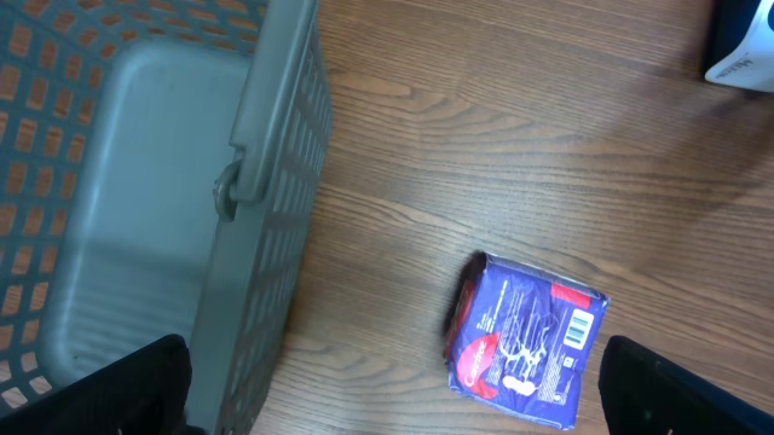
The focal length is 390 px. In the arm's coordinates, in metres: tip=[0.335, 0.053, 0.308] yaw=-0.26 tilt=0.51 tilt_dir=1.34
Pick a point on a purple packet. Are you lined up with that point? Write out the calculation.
Purple packet: pixel (527, 315)
Spot straight below the gripper: (391, 266)
Offset right in the picture ≈ 0.122 m
Offset up in the picture ≈ -0.038 m
Picture right, in the arm's axes = (cos(yaw), sin(yaw)) = (cos(-0.26), sin(-0.26)) = (0.966, -0.257)
Picture up, in the arm's axes = (-sin(yaw), cos(yaw)) = (0.257, 0.966)
Move = offset right · picture right + offset up · picture up = 0.122 · (0.966, -0.257) + (-0.038) · (0.257, 0.966) = (0.108, -0.068) m
Target = tip + move = (0.335, 0.053) + (0.108, -0.068) = (0.443, -0.015) m
Length of the move = √(0.108² + (-0.068)²) = 0.128 m
Lined up (within 0.02 m)? 0.128 ≥ 0.02, so no
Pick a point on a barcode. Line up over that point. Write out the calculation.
Barcode: pixel (582, 320)
Spot straight below the gripper: (391, 266)
Offset right in the picture ≈ 0.170 m
Offset up in the picture ≈ -0.042 m
Picture right, in the arm's axes = (cos(yaw), sin(yaw)) = (cos(-0.26), sin(-0.26)) = (0.966, -0.257)
Picture up, in the arm's axes = (-sin(yaw), cos(yaw)) = (0.257, 0.966)
Move = offset right · picture right + offset up · picture up = 0.170 · (0.966, -0.257) + (-0.042) · (0.257, 0.966) = (0.153, -0.084) m
Target = tip + move = (0.335, 0.053) + (0.153, -0.084) = (0.488, -0.031) m
Length of the move = √(0.153² + (-0.084)²) = 0.175 m
Lined up already (within 0.02 m)? 0.175 ≥ 0.02, so no
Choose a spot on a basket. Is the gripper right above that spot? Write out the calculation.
Basket: pixel (149, 82)
Spot straight below the gripper: (391, 266)
Offset right in the picture ≈ -0.261 m
Offset up in the picture ≈ 0.193 m
Picture right, in the arm's axes = (cos(yaw), sin(yaw)) = (cos(-0.26), sin(-0.26)) = (0.966, -0.257)
Picture up, in the arm's axes = (-sin(yaw), cos(yaw)) = (0.257, 0.966)
Move = offset right · picture right + offset up · picture up = -0.261 · (0.966, -0.257) + 0.193 · (0.257, 0.966) = (-0.203, 0.254) m
Target = tip + move = (0.335, 0.053) + (-0.203, 0.254) = (0.132, 0.307) m
Length of the move = √((-0.203)² + 0.254²) = 0.325 m
Lined up (within 0.02 m)? 0.325 ≥ 0.02, so no
